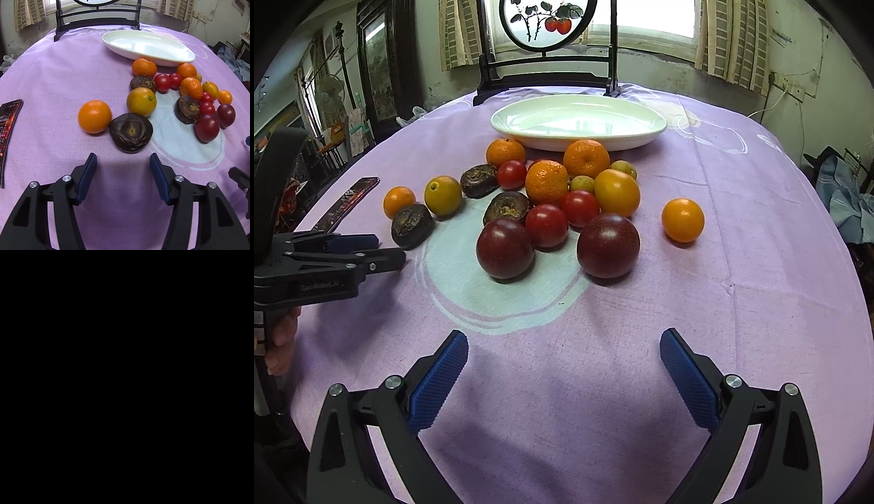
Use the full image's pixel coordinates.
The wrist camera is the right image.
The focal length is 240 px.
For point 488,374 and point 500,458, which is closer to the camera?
point 500,458

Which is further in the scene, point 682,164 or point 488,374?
point 682,164

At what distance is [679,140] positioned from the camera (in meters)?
0.300

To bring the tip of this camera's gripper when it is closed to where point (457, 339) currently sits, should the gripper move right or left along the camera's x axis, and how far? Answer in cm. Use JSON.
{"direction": "left", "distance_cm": 5.2}

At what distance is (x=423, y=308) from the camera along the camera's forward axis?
0.476 feet

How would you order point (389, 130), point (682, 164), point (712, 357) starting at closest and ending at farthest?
point (712, 357) → point (682, 164) → point (389, 130)

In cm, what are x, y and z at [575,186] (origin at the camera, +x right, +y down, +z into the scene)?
(0.8, -6.6, 19.4)

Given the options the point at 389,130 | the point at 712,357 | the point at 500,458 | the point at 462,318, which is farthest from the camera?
the point at 389,130

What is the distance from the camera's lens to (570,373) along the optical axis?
0.120 meters

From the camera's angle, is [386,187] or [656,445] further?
[386,187]

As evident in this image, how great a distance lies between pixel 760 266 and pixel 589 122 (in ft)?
1.027

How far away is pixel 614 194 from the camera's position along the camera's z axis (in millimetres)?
172

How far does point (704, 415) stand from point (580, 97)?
0.482m

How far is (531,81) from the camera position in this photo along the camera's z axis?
476mm

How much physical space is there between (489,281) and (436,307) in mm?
43

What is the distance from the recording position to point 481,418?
0.338 ft

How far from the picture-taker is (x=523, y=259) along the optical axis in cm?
14.8

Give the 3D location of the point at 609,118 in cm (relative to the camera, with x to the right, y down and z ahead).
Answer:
(7.3, -24.2, 33.9)

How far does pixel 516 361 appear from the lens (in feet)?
0.408

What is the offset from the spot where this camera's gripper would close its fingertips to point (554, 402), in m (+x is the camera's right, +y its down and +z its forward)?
(-0.007, 0.036, -0.020)

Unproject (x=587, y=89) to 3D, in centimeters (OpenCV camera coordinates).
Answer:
(5.6, -44.3, 48.6)

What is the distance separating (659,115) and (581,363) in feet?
1.175

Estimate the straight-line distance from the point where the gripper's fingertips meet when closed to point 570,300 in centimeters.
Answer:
2.4

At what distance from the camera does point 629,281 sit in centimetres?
15.5

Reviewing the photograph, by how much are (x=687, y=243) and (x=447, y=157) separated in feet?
1.052

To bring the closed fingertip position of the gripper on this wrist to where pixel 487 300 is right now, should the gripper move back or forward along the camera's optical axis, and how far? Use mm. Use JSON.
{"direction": "forward", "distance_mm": 21}

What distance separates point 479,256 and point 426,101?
5.764ft
